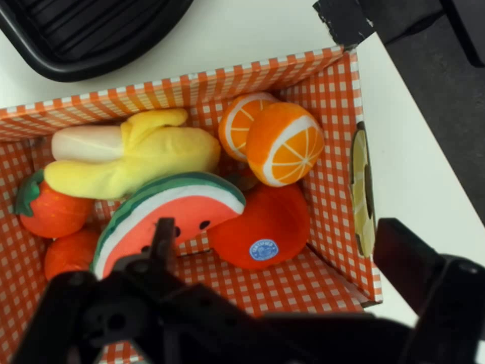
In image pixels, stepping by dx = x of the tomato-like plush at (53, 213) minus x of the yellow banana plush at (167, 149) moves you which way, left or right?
left
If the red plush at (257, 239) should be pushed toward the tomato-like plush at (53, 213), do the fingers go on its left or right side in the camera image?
right
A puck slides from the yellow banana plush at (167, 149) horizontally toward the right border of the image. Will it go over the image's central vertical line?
yes
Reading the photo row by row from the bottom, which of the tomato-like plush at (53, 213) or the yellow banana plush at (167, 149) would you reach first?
the tomato-like plush
